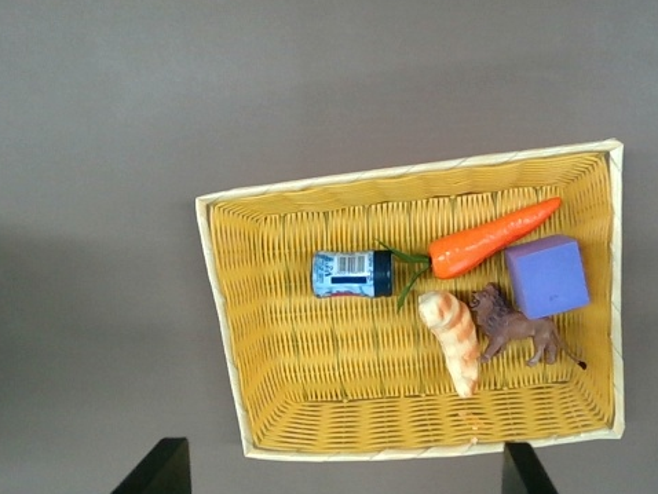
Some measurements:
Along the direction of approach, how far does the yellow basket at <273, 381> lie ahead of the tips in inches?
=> 16.2 inches.
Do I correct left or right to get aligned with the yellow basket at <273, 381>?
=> Left.
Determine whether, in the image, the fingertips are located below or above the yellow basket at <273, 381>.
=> Below.
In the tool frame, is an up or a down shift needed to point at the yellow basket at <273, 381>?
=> Down.
